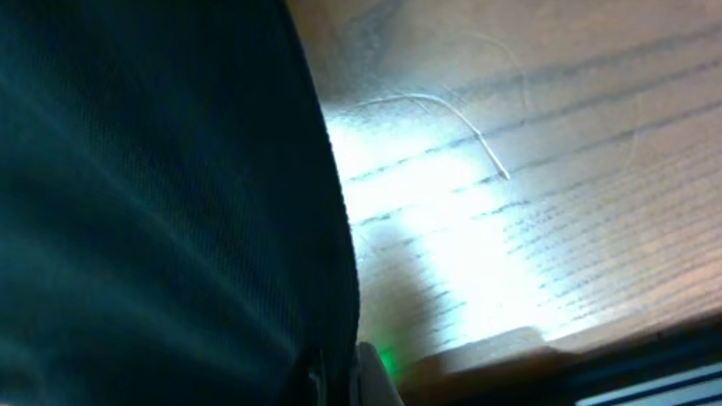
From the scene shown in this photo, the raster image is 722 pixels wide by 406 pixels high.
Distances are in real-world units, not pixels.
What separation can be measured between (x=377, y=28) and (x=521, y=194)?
0.085 meters

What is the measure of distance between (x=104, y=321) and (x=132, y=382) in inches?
1.70

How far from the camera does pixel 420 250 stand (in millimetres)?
195

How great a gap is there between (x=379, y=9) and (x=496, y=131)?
2.35 inches

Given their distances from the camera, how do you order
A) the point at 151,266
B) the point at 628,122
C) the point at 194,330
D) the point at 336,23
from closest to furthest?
the point at 336,23 → the point at 628,122 → the point at 151,266 → the point at 194,330

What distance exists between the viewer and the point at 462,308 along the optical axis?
0.215 meters

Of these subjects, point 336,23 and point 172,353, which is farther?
point 172,353

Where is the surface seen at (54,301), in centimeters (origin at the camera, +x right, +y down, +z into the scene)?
(-14.2, 4.5, 20.2)

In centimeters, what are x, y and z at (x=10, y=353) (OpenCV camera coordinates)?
(-17.9, 7.7, 22.1)

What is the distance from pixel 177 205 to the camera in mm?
167

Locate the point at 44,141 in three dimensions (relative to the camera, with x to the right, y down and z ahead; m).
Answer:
(-0.114, -0.022, 0.159)

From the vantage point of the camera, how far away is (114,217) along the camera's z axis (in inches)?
6.93

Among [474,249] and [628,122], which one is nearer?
[628,122]

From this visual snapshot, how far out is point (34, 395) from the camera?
0.769ft

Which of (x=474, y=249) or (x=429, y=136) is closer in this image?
(x=429, y=136)

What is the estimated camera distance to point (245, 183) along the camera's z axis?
16.6cm

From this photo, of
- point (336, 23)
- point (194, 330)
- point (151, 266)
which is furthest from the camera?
point (194, 330)

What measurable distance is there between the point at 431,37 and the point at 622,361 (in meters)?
0.193

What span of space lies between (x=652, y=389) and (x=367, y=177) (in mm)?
180

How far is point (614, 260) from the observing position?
0.202 meters

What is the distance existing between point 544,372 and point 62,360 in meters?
0.252

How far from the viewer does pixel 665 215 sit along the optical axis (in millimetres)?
189

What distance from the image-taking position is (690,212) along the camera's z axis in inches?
7.45
